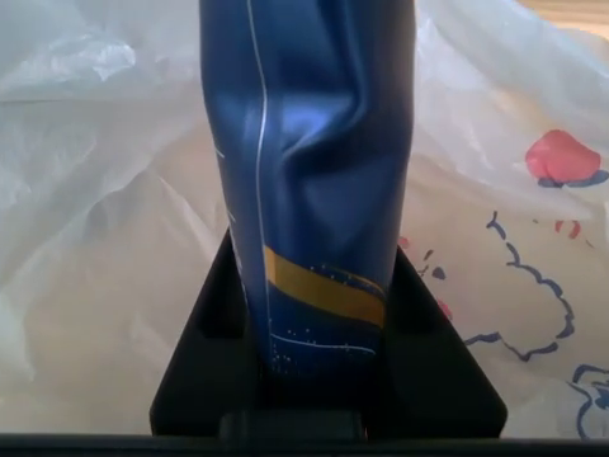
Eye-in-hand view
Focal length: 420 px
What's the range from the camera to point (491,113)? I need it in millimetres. Point (491,113) sits about 178 mm away.
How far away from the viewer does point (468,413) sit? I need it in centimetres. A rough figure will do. 7 cm, roughly.
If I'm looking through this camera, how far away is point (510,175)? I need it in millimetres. Maybe 195 mm.
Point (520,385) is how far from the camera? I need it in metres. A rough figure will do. I'd estimate 0.16 m.
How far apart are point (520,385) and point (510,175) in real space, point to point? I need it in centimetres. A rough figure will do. That's roughly 9 cm.
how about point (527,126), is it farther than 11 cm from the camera yes
